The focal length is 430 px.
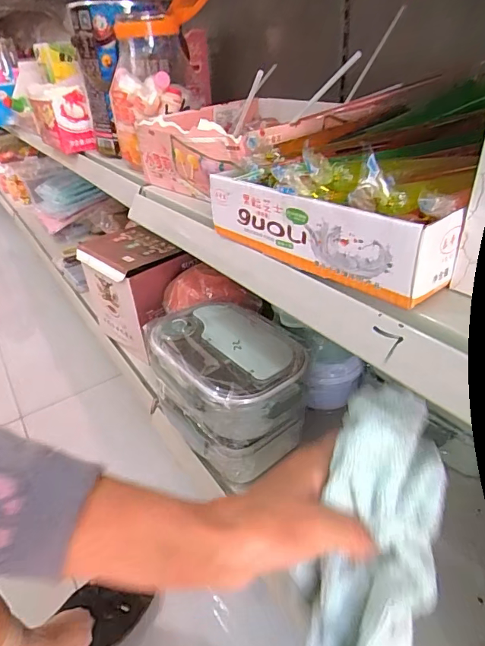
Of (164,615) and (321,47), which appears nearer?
(164,615)

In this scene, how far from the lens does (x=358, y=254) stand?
24.9 cm

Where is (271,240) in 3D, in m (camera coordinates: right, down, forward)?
(0.021, -0.058, 0.304)

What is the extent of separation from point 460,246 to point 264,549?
0.201 m

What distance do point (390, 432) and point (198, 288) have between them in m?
0.399

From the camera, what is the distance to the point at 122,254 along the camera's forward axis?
0.678 meters

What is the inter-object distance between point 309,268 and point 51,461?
20.0 cm

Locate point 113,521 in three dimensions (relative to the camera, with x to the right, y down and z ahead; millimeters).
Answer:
(-73, 113, 245)

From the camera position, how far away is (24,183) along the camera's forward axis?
140.3 centimetres

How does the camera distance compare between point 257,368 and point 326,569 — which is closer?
point 326,569

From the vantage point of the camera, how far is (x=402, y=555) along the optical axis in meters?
0.264

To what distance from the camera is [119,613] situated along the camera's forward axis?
524 mm

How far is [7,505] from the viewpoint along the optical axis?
238 mm

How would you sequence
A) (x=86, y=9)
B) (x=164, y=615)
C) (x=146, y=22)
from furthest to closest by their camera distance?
(x=164, y=615), (x=86, y=9), (x=146, y=22)

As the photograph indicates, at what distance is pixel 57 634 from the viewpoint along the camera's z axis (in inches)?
18.89

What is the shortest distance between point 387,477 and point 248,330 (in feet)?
0.945

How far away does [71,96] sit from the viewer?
633 mm

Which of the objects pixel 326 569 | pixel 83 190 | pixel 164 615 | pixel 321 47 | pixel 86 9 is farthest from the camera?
pixel 83 190

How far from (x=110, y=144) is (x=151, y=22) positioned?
0.570ft

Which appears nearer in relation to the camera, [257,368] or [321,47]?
[257,368]

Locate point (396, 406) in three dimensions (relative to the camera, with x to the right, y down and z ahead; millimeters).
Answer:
(105, 57, 295)

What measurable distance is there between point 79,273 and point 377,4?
0.737m

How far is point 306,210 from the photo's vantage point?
10.54 inches
